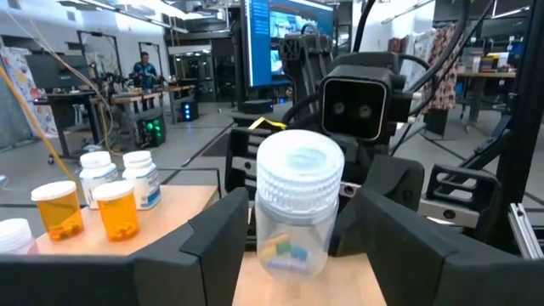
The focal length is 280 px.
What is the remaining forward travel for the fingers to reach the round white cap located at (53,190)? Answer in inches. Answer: About 8.1 in.
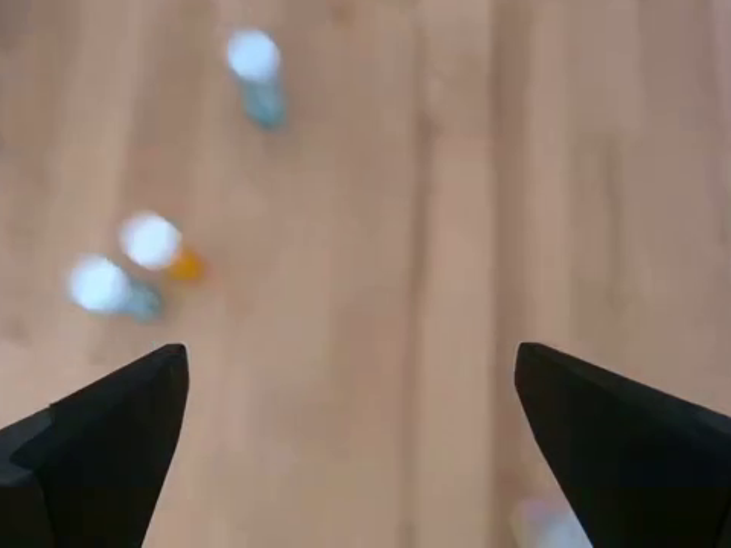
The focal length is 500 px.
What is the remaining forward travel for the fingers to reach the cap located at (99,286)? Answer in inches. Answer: About 5.1 in.
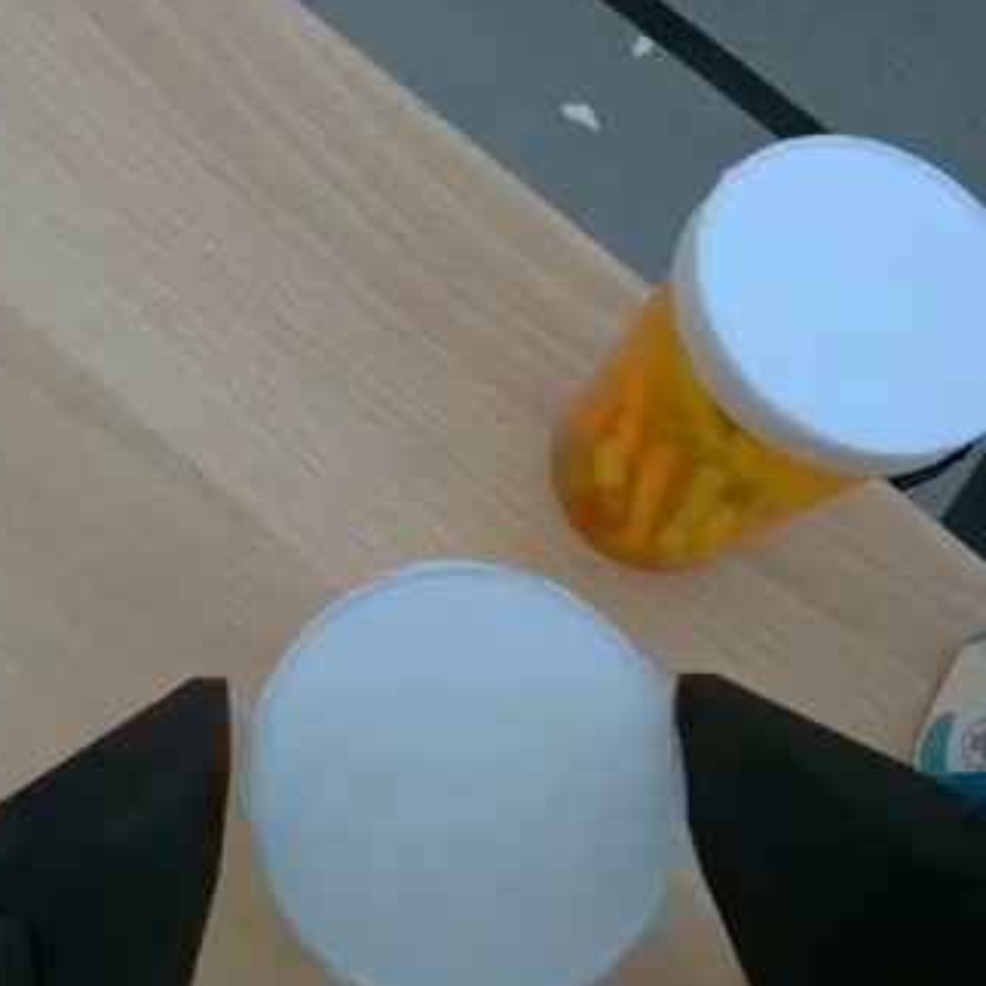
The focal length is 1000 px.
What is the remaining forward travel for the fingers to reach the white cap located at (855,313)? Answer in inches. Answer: About 1.0 in.
